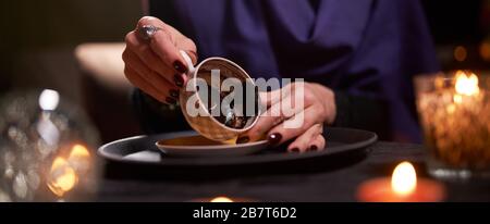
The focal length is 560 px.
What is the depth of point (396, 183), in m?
0.418
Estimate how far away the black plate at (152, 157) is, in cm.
52.4
